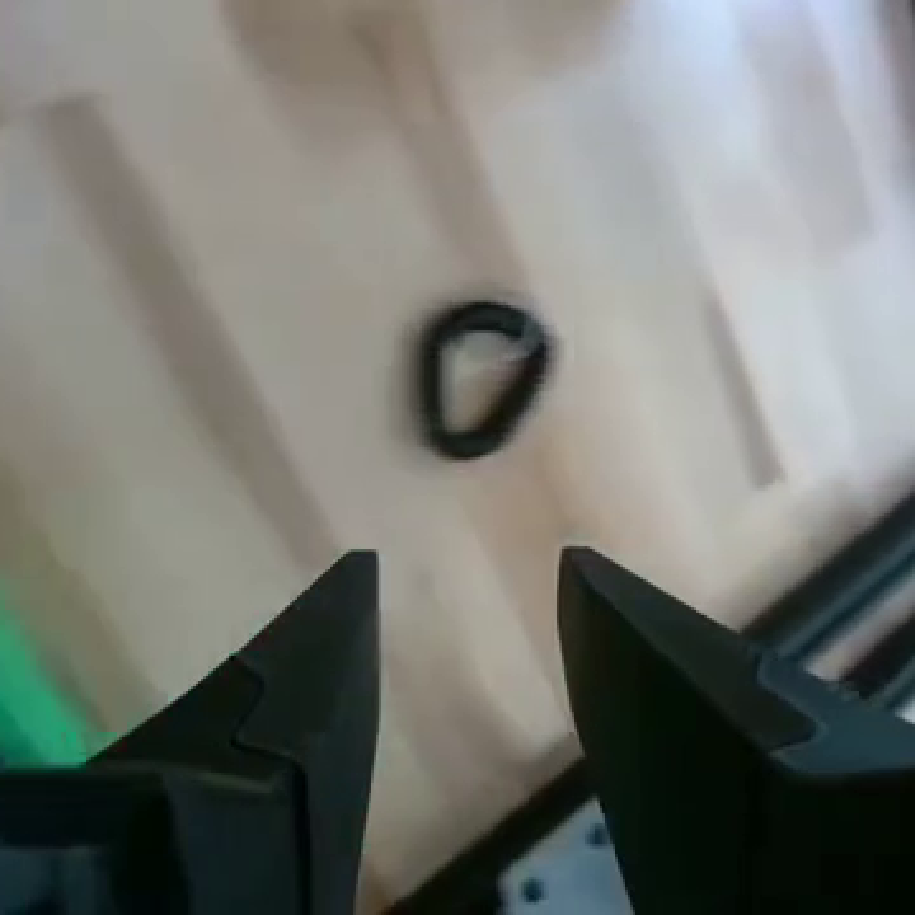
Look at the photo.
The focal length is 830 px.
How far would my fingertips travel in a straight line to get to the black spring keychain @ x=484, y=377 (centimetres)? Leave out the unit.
17.8
